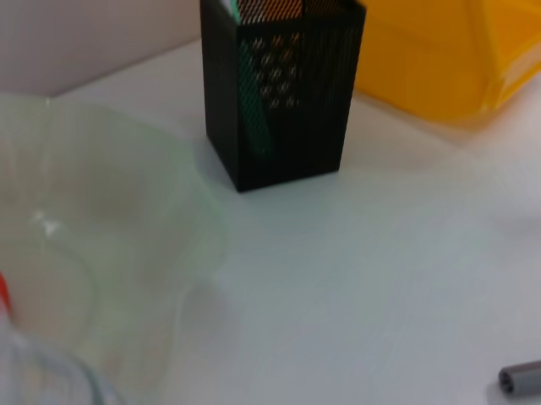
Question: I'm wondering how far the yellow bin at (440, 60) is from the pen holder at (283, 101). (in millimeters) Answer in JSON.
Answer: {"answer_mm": 125}

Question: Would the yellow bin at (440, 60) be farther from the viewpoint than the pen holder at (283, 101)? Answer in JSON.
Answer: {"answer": true}

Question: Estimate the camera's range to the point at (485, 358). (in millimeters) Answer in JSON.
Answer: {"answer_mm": 237}

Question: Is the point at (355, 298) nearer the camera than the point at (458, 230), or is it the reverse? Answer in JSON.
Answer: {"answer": "point at (355, 298)"}

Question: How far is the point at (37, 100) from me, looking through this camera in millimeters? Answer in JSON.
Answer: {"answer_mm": 287}

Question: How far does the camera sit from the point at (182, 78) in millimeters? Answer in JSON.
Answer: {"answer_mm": 409}

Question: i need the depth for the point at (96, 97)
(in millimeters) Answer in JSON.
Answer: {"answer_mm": 383}

